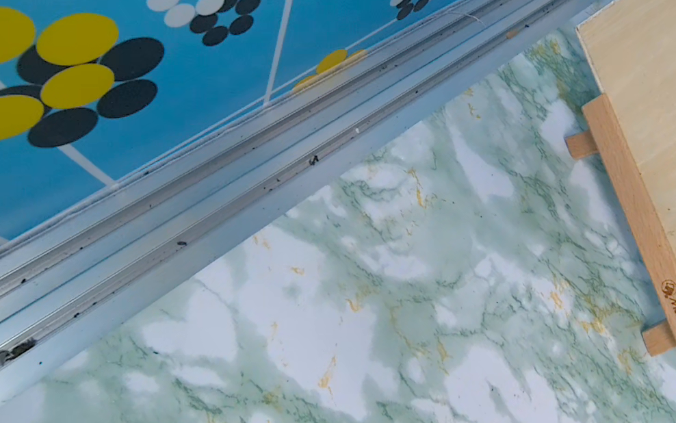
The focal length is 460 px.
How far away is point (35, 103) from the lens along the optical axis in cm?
23.9

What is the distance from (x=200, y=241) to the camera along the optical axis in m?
0.32

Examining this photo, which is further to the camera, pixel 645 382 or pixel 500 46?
pixel 500 46

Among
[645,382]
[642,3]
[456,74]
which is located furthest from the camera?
[456,74]

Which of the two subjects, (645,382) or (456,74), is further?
(456,74)

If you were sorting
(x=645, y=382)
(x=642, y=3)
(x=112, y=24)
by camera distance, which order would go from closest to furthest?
1. (x=112, y=24)
2. (x=642, y=3)
3. (x=645, y=382)

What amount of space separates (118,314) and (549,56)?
36.0cm

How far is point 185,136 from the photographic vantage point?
33.5 centimetres

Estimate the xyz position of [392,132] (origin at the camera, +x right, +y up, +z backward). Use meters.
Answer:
(0.043, 0.056, -0.344)

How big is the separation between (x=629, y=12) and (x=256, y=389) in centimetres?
32.8

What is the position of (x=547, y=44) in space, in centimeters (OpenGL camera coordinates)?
(18.7, 14.1, -37.9)

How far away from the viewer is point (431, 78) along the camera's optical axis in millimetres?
377

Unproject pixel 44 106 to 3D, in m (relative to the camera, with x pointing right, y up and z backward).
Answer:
(-0.120, 0.043, -0.243)

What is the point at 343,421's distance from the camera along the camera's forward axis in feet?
0.92

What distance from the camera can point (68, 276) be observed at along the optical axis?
314 mm

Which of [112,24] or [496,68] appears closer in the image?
[112,24]

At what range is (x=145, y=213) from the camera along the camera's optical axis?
13.12 inches

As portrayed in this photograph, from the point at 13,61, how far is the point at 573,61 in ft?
1.23

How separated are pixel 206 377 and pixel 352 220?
117mm

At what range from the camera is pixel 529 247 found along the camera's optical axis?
12.72 inches

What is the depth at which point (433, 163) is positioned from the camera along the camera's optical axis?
0.33 metres

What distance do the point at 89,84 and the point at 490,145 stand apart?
24.4 cm

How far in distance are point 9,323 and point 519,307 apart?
29.7 centimetres
